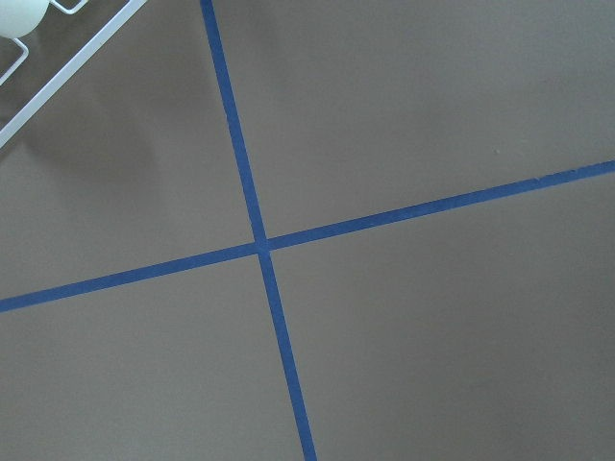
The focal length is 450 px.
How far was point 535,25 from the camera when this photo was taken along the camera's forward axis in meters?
0.365

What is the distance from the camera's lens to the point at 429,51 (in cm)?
36.5

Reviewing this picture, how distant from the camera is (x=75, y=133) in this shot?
36.4 cm

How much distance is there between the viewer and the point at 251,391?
1.208 ft

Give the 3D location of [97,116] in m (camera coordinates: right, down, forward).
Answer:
(-0.172, -0.095, 0.364)

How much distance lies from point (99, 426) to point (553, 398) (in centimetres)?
37.6

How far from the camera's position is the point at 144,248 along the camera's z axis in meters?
0.366

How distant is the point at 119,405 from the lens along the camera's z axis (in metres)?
0.368

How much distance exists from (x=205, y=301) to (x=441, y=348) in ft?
0.650

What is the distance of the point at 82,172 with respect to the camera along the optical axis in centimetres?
36.5

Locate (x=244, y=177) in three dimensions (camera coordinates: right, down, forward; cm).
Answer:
(-5.2, -4.6, 36.5)

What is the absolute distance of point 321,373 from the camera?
0.368 metres

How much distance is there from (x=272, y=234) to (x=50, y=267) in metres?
0.184

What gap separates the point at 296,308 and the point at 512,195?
0.200 metres

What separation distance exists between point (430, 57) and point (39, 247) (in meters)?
0.355

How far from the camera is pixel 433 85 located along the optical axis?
36.5 cm

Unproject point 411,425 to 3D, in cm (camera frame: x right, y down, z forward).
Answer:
(8.6, 15.9, 36.9)

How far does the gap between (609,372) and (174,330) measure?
362 mm
